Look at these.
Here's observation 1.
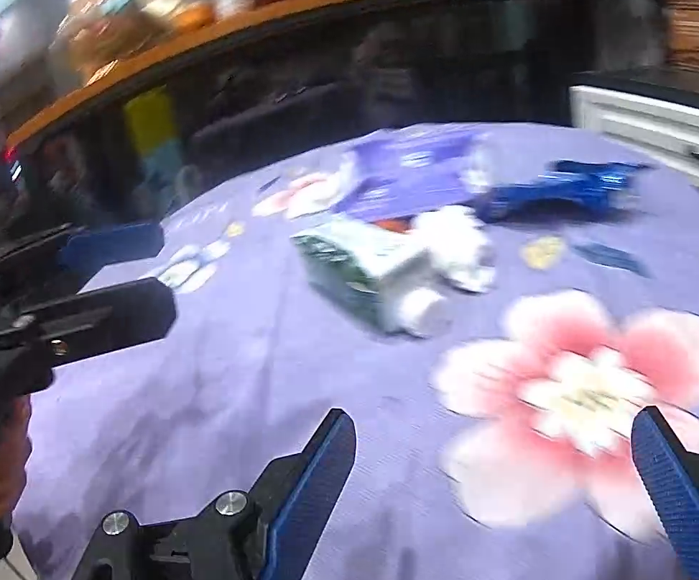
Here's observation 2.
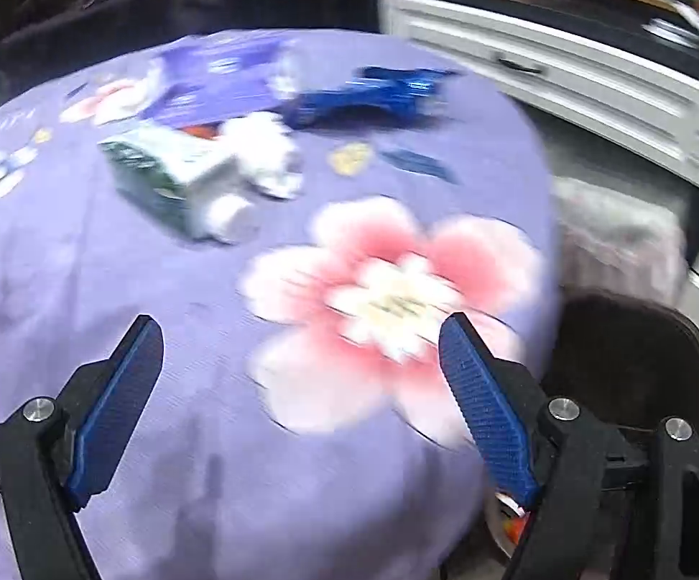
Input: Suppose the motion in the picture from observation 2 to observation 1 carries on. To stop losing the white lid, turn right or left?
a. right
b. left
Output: a. right
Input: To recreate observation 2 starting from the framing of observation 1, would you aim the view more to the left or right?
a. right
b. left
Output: a. right
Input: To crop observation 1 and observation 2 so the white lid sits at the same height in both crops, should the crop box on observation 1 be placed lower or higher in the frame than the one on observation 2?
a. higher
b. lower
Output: b. lower
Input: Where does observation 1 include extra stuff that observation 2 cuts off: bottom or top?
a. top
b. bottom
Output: a. top
